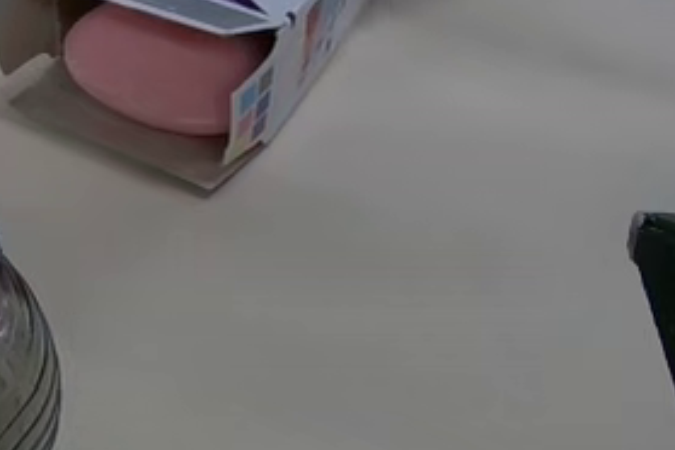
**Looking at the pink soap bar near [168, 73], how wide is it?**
about 2 cm

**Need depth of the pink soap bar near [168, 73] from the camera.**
about 20 cm

